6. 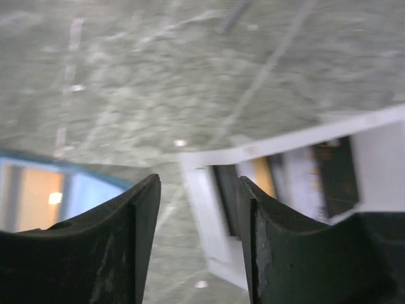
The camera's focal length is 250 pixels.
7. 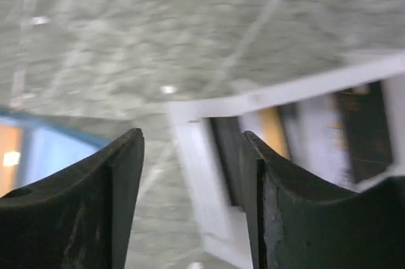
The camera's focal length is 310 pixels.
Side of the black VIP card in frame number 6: right.
